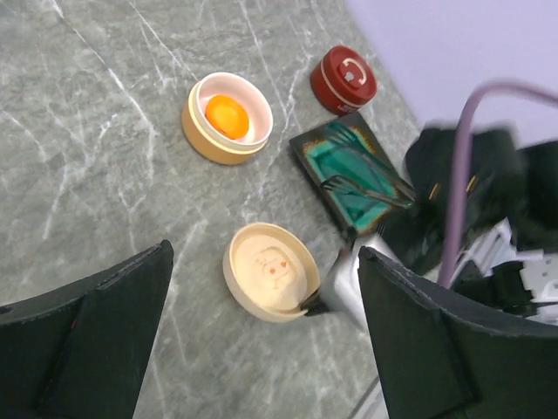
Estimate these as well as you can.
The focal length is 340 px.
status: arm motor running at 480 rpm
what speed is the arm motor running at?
480 rpm

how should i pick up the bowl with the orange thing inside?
grip it gently and keep it level

Distance of the teal tray seen at (342, 151) from camera < 40 centimeters?
No.

Is the point at (112, 62) set back farther from the camera than the point at (62, 223)?
Yes.

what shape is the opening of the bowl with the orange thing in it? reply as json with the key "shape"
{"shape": "round"}

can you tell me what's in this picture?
a grey marbled surface seen from above, with a couple of light-coloured bowls, a small red round container, a dark tray with a green inside and some dark gripper parts around the edges.

Say the depth of the orange food seen at (227, 115). Round it.
Approx. 45 centimeters.

